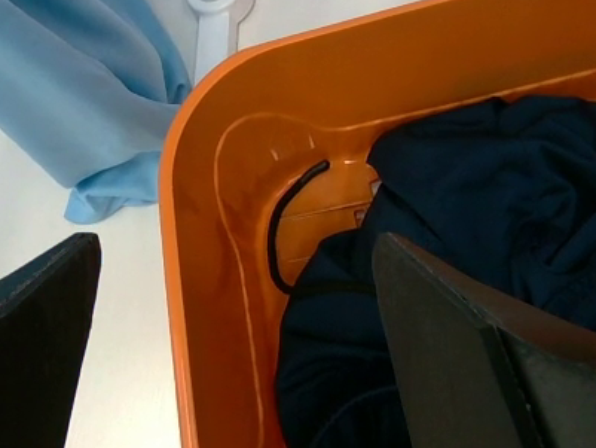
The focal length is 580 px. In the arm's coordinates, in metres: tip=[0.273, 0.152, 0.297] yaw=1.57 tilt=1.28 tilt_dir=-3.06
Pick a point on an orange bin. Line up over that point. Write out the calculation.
Orange bin: pixel (205, 255)
Where the gripper would land: (342, 344)
Error right in the image ≈ -0.062 m
Error up in the image ≈ 0.042 m
Image right, in the arm's axes = (cos(yaw), sin(yaw)) = (cos(1.57), sin(1.57)) = (0.001, 1.000)
Image up, in the arm's axes = (-sin(yaw), cos(yaw)) = (-1.000, 0.001)
Move = error right * image right + error up * image up = -0.062 * (0.001, 1.000) + 0.042 * (-1.000, 0.001) = (-0.042, -0.062) m
New position = tip + move = (0.273, 0.152) + (-0.042, -0.062) = (0.231, 0.090) m
Distance to move = sqrt((-0.042)^2 + (-0.062)^2) = 0.075 m
Lined up before the move (within 0.02 m)? 0.075 >= 0.02, so no
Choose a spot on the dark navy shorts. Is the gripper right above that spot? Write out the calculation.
Dark navy shorts: pixel (501, 195)
Where the gripper would land: (342, 344)
Error right in the image ≈ 0.098 m
Error up in the image ≈ 0.073 m
Image right, in the arm's axes = (cos(yaw), sin(yaw)) = (cos(1.57), sin(1.57)) = (0.001, 1.000)
Image up, in the arm's axes = (-sin(yaw), cos(yaw)) = (-1.000, 0.001)
Move = error right * image right + error up * image up = 0.098 * (0.001, 1.000) + 0.073 * (-1.000, 0.001) = (-0.073, 0.098) m
New position = tip + move = (0.273, 0.152) + (-0.073, 0.098) = (0.200, 0.250) m
Distance to move = sqrt((-0.073)^2 + 0.098^2) = 0.122 m
Lined up (within 0.02 m)? 0.122 >= 0.02, so no
